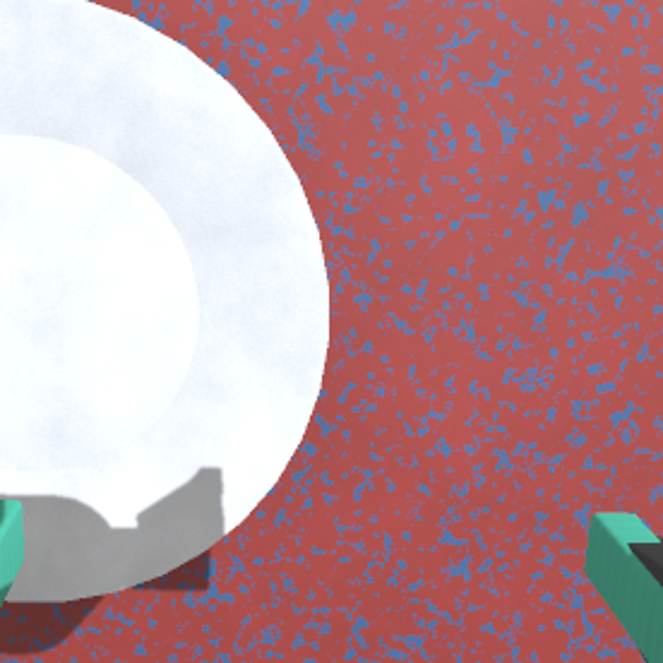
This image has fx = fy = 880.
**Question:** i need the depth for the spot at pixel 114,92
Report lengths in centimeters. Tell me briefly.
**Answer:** The z-distance from the camera to the spot at pixel 114,92 is 30.6cm.

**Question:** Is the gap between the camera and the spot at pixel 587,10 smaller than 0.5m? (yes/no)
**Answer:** Yes.

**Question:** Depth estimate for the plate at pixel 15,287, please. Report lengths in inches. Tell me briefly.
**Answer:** The distance between the lens and the plate at pixel 15,287 is 12.9in.

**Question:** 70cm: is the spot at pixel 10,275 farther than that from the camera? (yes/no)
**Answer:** No.

